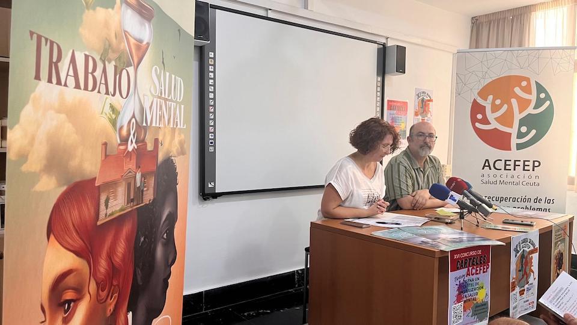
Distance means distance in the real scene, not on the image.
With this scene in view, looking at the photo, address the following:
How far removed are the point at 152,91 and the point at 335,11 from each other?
107 inches

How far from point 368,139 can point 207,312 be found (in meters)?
1.64

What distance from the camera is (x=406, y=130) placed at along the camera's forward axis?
160 inches

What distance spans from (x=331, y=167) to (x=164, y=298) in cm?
243

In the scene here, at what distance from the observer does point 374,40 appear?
3730mm

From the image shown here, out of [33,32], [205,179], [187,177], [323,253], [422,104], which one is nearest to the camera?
[33,32]

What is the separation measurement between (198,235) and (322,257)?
1.13 metres

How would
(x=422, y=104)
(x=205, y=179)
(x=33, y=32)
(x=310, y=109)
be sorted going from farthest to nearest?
(x=422, y=104) → (x=310, y=109) → (x=205, y=179) → (x=33, y=32)

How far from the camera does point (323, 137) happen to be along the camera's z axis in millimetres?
3439

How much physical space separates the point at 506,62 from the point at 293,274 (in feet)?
7.82

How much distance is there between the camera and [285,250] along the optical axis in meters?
3.32

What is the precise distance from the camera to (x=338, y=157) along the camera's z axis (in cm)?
357

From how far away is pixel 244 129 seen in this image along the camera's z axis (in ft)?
9.69

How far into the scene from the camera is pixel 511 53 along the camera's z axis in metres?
3.23

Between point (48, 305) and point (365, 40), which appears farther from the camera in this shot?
point (365, 40)

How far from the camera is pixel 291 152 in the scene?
3.25 meters

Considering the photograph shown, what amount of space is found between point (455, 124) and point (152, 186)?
2924mm

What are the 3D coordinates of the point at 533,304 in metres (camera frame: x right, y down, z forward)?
(1.23, 0.71, 2.08)

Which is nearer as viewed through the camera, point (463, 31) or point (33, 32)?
point (33, 32)

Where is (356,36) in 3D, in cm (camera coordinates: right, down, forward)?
(59, -109, 359)

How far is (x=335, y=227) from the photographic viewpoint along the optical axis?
1.95 m

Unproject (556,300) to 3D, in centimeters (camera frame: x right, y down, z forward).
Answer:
(105, 54, 163)

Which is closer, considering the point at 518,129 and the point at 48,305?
the point at 48,305
